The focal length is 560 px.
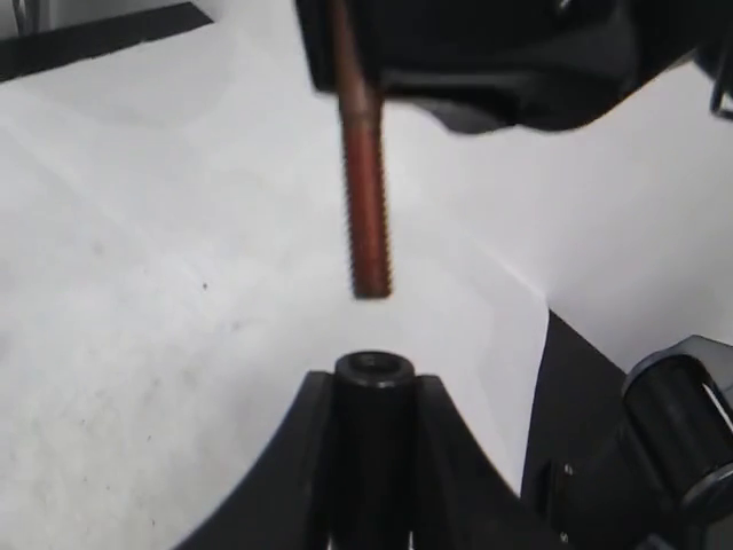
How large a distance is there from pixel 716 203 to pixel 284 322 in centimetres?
41.5

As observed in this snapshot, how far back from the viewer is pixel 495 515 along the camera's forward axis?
7.7 centimetres

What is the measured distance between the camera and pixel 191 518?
31.3cm

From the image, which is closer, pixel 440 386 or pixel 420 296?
pixel 440 386

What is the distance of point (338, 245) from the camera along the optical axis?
54.2 cm

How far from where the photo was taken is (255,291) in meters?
0.452

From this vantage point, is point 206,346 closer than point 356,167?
No

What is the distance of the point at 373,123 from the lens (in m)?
0.124

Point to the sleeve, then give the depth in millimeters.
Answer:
(371, 372), 112 millimeters

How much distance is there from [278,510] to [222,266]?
395 mm

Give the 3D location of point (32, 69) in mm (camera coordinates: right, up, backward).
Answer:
(-313, 170, -534)

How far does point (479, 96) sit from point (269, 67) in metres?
0.595

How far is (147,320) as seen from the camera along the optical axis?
0.389m

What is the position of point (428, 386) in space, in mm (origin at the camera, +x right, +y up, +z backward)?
(12, -27, -111)

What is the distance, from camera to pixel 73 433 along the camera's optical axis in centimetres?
31.6

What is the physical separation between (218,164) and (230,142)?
0.047 m

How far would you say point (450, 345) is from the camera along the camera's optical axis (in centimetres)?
51.9

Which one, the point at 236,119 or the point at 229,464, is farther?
the point at 236,119

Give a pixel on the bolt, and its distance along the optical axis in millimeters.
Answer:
(367, 195), 124 millimeters
